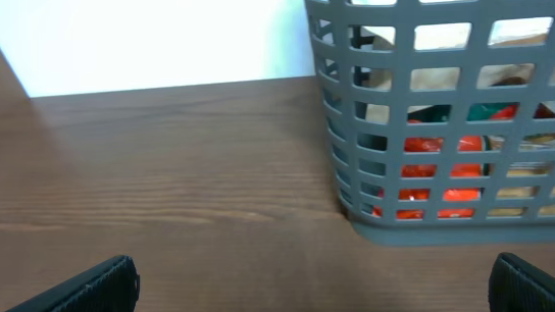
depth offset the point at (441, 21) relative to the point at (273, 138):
-300 millimetres
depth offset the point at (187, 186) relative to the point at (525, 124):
208 millimetres
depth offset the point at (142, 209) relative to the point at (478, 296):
278 millimetres
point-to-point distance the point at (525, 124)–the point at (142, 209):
350 millimetres
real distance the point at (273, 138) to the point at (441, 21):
313 millimetres
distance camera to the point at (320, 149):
417 millimetres
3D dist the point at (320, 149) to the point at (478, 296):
333 millimetres
